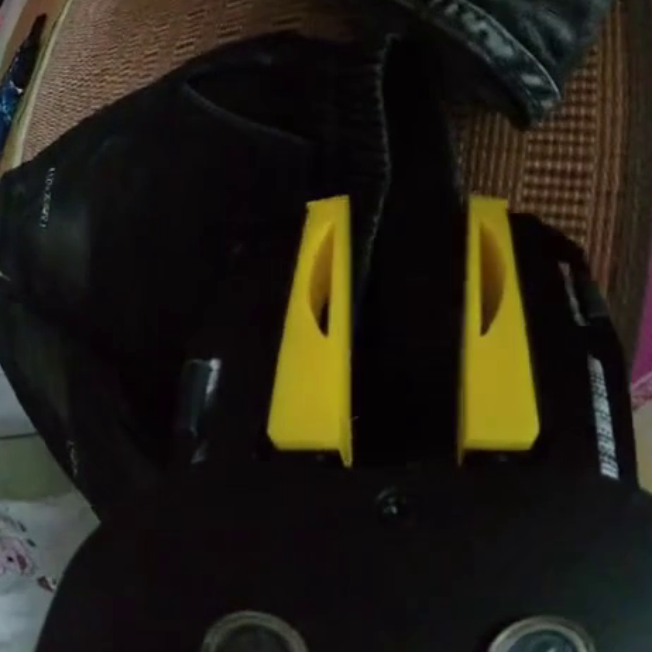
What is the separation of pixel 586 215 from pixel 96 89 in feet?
2.61

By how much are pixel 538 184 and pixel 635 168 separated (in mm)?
69

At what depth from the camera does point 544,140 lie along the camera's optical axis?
0.22m

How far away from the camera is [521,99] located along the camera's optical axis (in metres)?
0.16

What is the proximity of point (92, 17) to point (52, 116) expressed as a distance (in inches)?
9.63

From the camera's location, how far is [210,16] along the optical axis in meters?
0.41

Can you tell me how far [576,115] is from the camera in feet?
0.67

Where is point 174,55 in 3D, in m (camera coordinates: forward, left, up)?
(0.451, 0.230, 0.352)

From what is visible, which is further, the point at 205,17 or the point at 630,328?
the point at 205,17

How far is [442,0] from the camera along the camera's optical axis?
0.15 m

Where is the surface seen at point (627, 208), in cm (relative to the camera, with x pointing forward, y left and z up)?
(19.9, -19.2, 6.4)

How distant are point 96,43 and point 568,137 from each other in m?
0.89

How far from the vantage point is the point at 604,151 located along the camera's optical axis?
0.656 feet

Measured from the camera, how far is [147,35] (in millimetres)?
495

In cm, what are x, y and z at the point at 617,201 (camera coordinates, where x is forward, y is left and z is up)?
(20.2, -18.7, 7.0)

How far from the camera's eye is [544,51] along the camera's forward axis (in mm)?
142

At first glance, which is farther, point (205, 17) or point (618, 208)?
point (205, 17)

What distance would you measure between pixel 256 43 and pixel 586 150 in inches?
12.51

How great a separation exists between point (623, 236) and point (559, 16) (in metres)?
0.15

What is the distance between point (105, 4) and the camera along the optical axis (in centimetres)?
61.4
